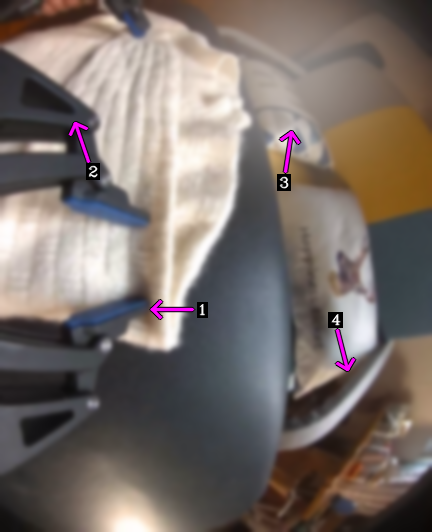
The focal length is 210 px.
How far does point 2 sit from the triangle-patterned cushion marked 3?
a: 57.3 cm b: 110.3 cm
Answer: a
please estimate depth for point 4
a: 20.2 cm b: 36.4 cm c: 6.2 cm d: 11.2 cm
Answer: b
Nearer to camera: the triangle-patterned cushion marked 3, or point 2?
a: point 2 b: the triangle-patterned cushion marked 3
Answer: a
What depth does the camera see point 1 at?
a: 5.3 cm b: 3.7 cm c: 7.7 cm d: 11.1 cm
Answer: d
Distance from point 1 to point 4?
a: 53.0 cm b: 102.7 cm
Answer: a
